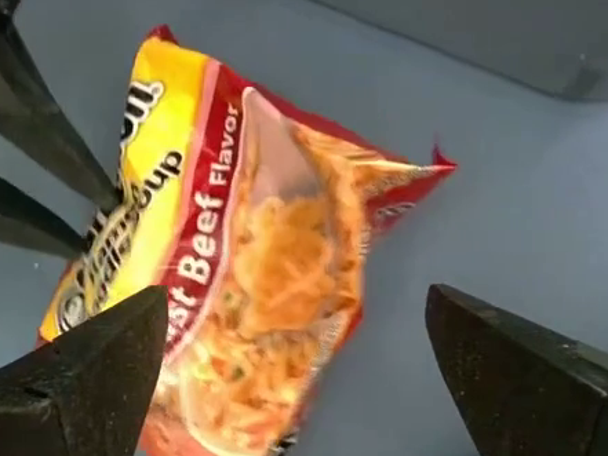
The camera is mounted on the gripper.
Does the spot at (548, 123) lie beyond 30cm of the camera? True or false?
false

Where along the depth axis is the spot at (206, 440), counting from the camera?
around 12.5cm

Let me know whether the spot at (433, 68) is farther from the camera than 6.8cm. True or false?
true

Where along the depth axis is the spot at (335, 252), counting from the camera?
around 12.0cm

